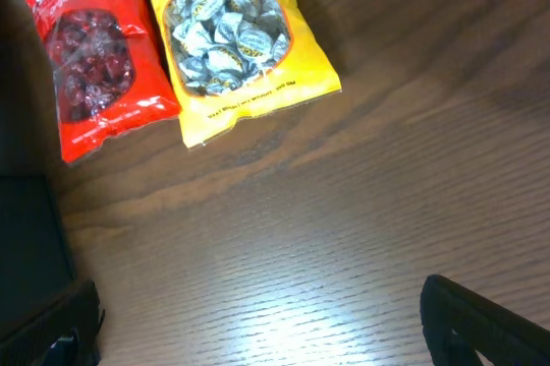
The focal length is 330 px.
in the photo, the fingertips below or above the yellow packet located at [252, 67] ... Below.
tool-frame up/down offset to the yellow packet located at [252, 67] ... Up by 51 millimeters.
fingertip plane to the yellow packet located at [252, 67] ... 140 millimeters.
